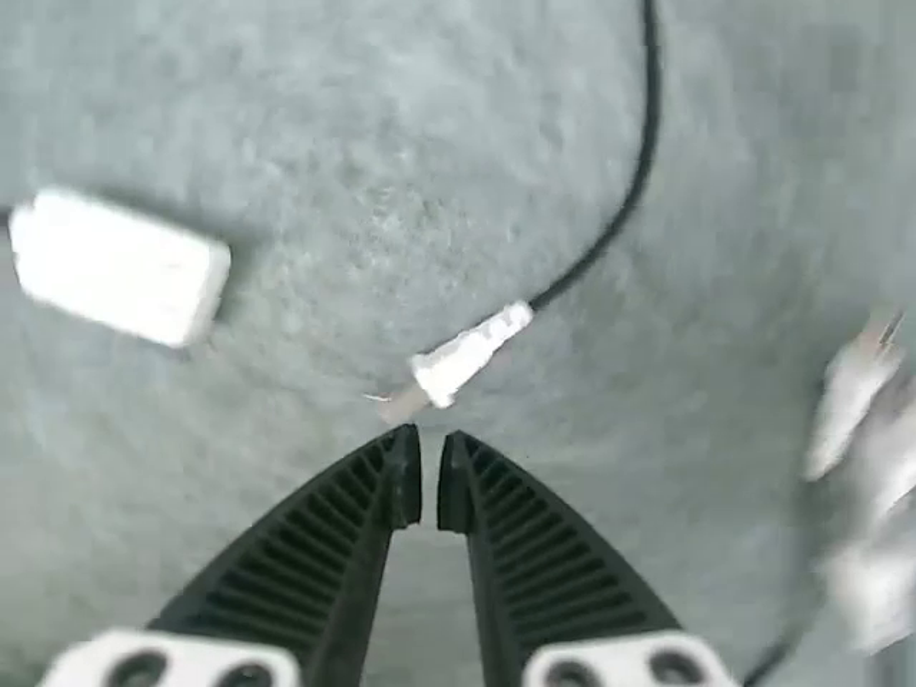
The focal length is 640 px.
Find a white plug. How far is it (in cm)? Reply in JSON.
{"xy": [125, 271], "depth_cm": 17.4}
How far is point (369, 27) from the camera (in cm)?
18.7
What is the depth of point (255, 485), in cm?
20.8
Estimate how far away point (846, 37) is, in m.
0.20
